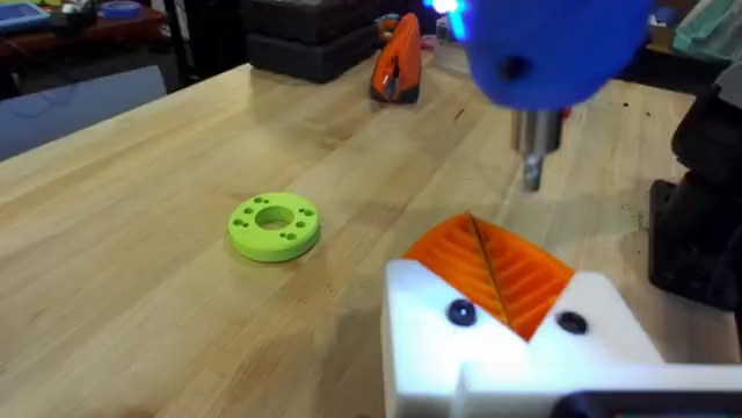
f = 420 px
Input: Does the lime-green disc measure wider than 20 centimetres across? Answer in JSON.
Output: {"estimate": false}
